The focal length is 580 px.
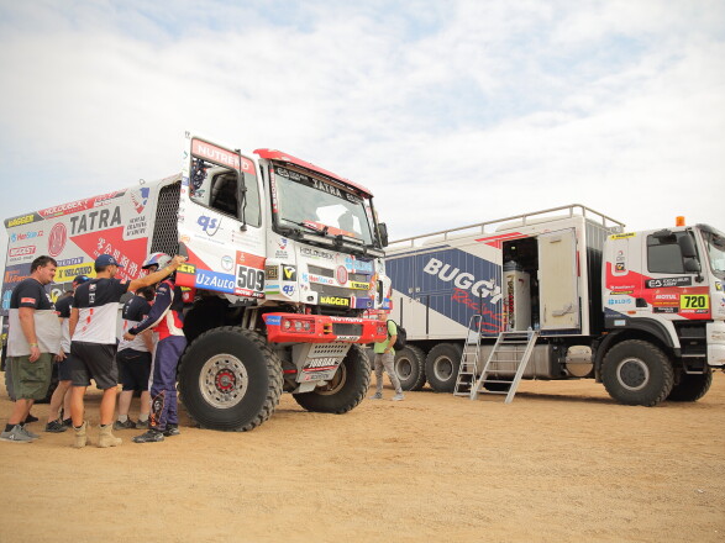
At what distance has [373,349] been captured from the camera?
436 inches

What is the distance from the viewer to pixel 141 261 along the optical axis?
7.61 meters

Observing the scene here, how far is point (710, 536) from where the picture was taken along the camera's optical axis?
129 inches

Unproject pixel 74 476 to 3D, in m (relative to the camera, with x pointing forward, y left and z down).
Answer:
(4.06, 2.01, 1.43)

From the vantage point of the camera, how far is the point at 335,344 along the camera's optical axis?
7132 mm

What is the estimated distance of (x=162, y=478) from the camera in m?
4.14

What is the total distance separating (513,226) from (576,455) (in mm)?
7478

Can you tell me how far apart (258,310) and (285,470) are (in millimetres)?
2506

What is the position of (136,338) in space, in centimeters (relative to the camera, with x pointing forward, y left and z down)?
(675, 262, 78)

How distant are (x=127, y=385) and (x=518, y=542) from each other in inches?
206

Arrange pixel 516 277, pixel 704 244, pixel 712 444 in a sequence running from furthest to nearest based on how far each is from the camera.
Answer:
pixel 516 277 → pixel 704 244 → pixel 712 444

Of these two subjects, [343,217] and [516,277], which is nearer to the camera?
[343,217]

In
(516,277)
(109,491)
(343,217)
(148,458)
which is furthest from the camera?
(516,277)

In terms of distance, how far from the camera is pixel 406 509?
3.65 metres

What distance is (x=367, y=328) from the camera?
705cm

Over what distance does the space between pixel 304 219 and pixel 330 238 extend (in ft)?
1.28

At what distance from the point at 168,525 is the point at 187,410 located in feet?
11.4

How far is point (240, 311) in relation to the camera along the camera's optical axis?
6909 mm

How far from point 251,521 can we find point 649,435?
545 cm

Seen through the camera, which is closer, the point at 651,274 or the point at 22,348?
the point at 22,348

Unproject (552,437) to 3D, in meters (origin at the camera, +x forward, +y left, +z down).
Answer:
(6.61, -2.17, 1.90)

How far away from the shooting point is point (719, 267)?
33.0 ft
